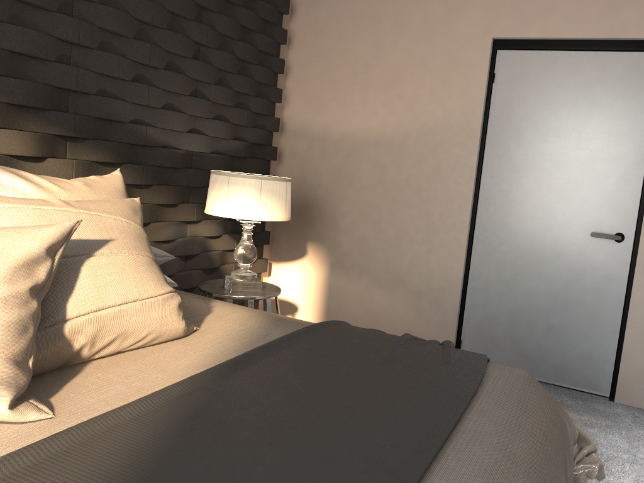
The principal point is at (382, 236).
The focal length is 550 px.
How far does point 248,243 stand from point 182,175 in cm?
54

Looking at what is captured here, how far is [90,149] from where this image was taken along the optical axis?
2.52 meters

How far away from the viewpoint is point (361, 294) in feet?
12.7

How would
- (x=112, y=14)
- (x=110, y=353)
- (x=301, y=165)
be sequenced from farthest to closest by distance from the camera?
(x=301, y=165), (x=112, y=14), (x=110, y=353)

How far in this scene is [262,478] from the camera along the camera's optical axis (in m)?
0.96

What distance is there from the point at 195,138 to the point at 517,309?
86.4 inches

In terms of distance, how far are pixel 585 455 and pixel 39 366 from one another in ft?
5.48

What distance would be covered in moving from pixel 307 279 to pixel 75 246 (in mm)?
2647

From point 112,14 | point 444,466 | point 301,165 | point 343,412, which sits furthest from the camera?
point 301,165

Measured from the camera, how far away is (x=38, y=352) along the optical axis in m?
1.26

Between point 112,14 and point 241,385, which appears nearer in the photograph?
point 241,385

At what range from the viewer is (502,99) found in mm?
3470

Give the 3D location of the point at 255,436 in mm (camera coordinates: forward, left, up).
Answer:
(1099, 253, -399)

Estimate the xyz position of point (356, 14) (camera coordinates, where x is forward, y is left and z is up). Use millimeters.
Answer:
(3766, 179, 1510)

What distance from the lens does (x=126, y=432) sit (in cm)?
105

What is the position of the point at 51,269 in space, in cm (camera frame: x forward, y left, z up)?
(126, 75, -8)

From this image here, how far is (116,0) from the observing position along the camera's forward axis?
101 inches

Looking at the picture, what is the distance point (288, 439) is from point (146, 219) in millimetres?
2098

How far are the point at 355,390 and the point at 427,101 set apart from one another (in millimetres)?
2578

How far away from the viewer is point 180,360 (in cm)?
151

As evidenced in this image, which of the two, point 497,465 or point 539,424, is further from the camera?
point 539,424

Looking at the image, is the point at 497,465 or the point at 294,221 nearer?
the point at 497,465

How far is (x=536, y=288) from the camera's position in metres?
3.46
